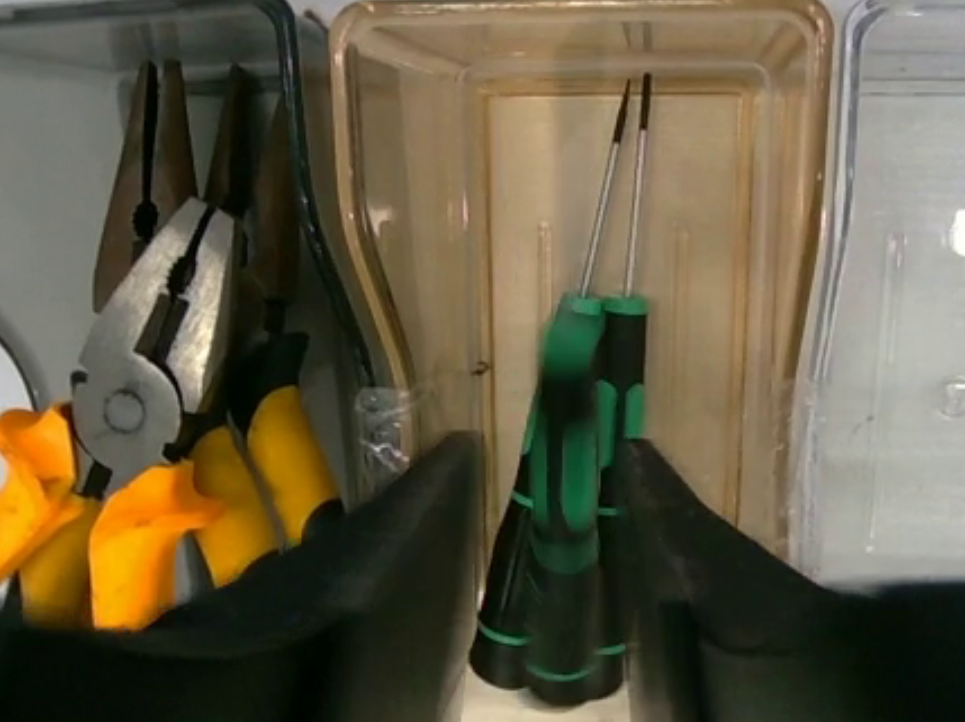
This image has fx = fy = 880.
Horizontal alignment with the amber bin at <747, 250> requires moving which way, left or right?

right

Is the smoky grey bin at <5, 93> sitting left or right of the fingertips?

left

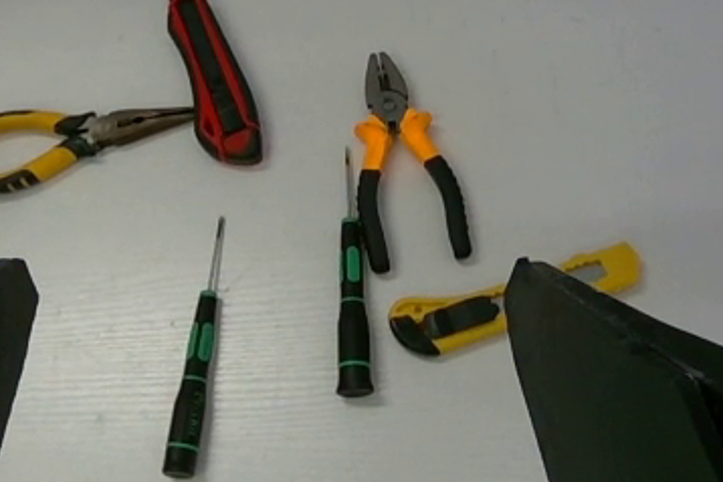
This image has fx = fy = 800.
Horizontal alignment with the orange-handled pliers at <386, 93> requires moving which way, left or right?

right

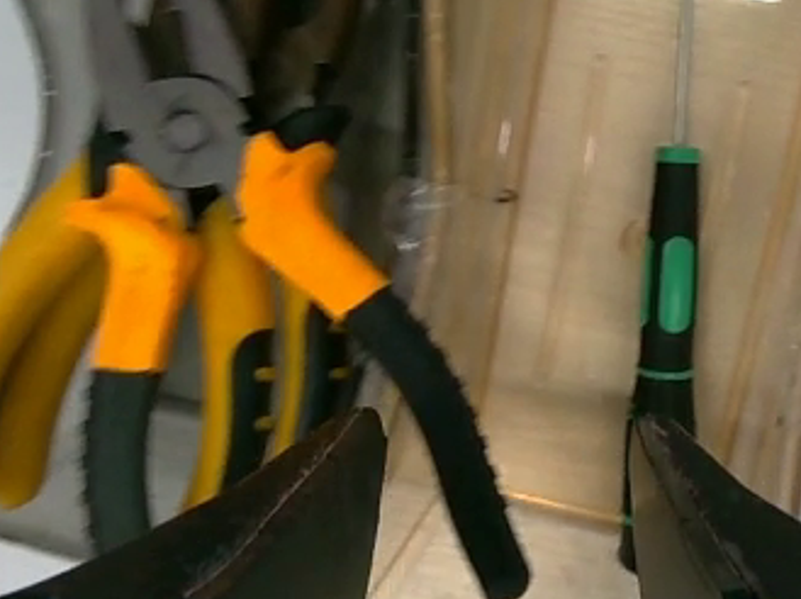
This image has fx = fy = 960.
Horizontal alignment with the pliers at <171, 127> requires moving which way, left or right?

left

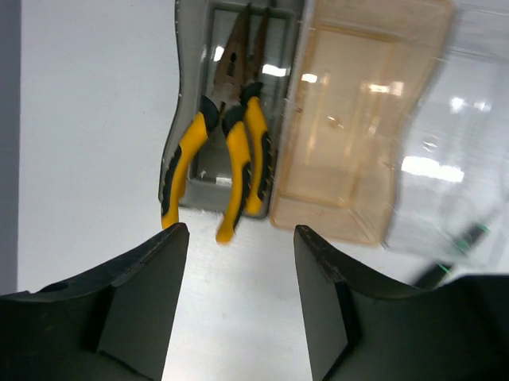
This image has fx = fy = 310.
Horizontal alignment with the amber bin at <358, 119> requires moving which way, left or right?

right

